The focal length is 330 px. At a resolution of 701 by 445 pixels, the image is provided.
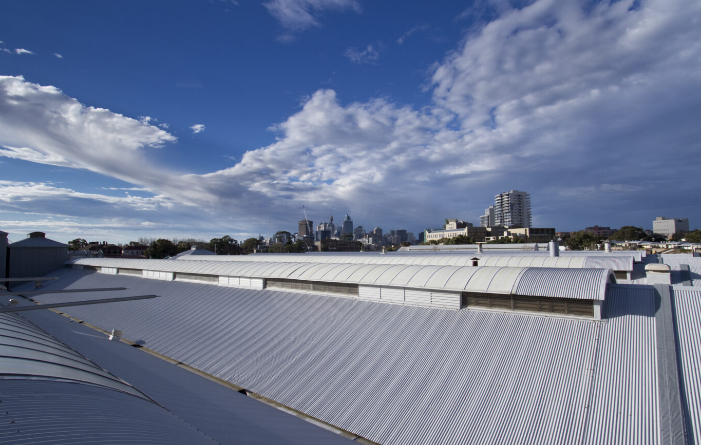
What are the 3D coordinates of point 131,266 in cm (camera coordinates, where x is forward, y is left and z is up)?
(3843, 2417, -511)

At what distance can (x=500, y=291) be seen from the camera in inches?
544

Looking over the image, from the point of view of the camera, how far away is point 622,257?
24.1m

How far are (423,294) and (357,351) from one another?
14.2 feet

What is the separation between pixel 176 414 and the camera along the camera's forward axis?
899 cm

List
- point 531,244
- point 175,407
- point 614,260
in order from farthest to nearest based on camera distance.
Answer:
point 531,244, point 614,260, point 175,407

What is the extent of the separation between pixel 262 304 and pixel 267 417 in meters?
11.0

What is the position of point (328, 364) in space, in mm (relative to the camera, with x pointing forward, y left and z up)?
(13901, 862, -6020)

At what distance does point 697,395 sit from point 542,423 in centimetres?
417

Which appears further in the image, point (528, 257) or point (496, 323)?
point (528, 257)

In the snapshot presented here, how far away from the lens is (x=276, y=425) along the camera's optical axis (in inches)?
406

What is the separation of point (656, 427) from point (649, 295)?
5.96 metres

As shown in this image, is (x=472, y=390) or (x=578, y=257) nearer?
(x=472, y=390)

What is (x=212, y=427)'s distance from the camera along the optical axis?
879 centimetres

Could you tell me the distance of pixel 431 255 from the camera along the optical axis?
112ft

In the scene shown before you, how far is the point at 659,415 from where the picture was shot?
808 cm

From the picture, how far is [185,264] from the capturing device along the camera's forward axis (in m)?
33.0

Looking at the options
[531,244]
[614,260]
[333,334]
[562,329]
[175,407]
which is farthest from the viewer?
[531,244]

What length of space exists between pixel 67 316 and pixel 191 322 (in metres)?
13.6

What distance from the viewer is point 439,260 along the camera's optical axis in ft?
100

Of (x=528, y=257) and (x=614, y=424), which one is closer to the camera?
(x=614, y=424)

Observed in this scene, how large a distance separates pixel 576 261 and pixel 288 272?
836 inches

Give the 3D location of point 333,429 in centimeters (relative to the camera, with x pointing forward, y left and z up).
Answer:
(1082, 53, -684)
